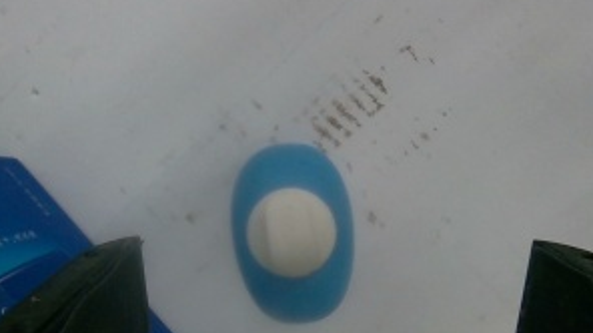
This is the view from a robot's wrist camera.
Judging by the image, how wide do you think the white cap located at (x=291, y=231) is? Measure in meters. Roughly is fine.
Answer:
0.03 meters.
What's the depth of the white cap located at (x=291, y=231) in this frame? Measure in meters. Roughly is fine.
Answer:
0.15 meters.
